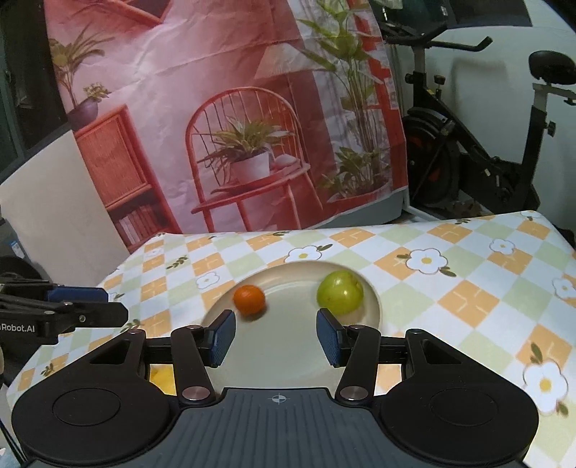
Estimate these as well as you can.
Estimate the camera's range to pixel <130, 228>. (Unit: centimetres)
83.1 centimetres

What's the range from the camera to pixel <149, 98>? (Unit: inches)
27.0 inches

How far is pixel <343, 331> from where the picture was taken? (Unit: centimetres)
10.3 centimetres

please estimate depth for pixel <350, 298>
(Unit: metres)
0.255 metres

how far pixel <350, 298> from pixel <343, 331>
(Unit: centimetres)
16.0 centimetres

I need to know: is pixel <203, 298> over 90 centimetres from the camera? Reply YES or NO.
NO

